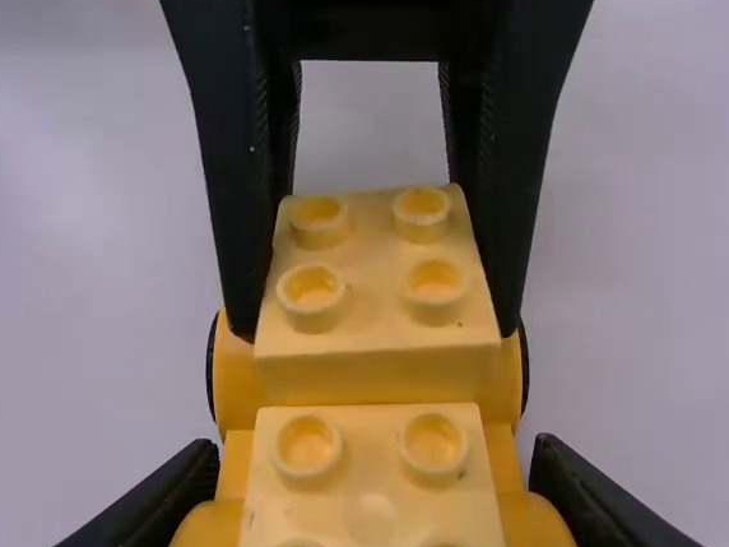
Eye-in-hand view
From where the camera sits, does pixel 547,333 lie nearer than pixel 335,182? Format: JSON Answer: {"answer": true}
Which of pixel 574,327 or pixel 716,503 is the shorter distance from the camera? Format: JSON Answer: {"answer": "pixel 716,503"}
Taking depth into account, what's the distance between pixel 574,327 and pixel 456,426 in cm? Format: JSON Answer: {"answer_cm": 7.8}
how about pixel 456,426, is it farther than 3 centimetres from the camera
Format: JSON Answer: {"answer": true}
